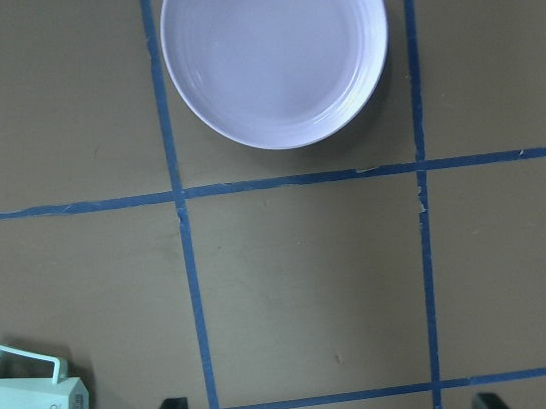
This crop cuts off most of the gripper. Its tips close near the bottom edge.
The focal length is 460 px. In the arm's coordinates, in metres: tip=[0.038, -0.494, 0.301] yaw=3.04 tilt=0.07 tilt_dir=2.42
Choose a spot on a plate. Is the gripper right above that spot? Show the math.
Plate: at (276, 74)
Where the gripper would land: (287, 249)
Error right in the image ≈ -0.006 m
Error up in the image ≈ 0.170 m
Image right, in the arm's axes = (cos(yaw), sin(yaw)) = (cos(3.04), sin(3.04)) = (-0.995, 0.101)
Image up, in the arm's axes = (-sin(yaw), cos(yaw)) = (-0.101, -0.995)
Move = error right × image right + error up × image up = -0.006 × (-0.995, 0.101) + 0.170 × (-0.101, -0.995) = (-0.011, -0.170) m
Target = tip + move = (0.038, -0.494) + (-0.011, -0.170) = (0.027, -0.664) m
Length of the move = √((-0.011)² + (-0.170)²) = 0.170 m
Lined up (within 0.02 m)? 0.170 ≥ 0.02, so no
